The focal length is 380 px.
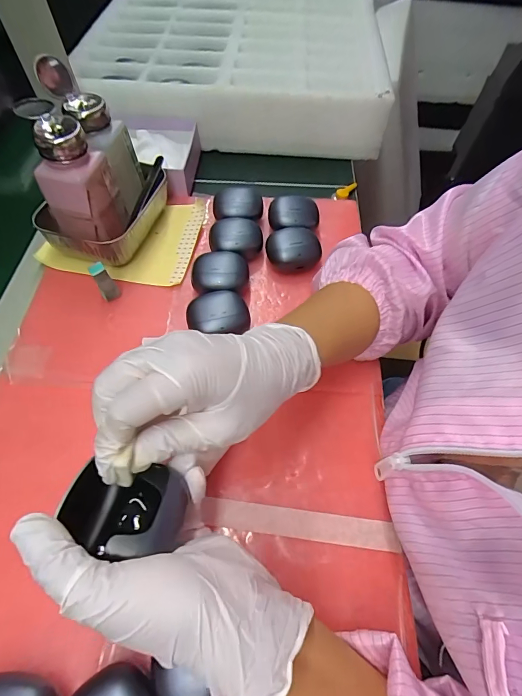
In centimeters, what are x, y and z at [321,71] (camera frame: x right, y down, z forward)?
(8.2, -37.4, 51.2)

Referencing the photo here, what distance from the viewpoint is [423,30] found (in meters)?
0.937

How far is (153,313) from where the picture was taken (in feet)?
1.240

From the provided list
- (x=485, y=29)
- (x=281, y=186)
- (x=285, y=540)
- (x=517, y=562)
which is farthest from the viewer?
(x=485, y=29)

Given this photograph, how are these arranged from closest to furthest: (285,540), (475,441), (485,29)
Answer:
(475,441), (285,540), (485,29)

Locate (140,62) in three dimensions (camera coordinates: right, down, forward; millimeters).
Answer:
(-160, -380, 503)

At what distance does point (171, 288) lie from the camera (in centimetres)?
39.2

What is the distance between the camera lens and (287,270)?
15.74 inches

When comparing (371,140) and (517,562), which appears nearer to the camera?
(517,562)

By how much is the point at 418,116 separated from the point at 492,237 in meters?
1.185

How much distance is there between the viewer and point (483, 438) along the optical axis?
20.3cm

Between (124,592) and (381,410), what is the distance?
0.242 m

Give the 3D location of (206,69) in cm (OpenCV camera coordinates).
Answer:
(-7.3, -37.4, 50.9)

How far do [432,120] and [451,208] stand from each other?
1170mm

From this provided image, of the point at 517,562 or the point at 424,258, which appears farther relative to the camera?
the point at 424,258

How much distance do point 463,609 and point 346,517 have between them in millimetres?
108

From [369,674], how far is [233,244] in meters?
0.352

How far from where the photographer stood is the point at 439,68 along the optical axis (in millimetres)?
1059

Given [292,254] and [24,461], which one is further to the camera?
[292,254]

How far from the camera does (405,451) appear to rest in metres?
0.225

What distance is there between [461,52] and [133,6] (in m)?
0.908

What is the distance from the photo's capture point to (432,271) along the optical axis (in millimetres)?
305

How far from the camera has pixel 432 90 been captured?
3.689ft
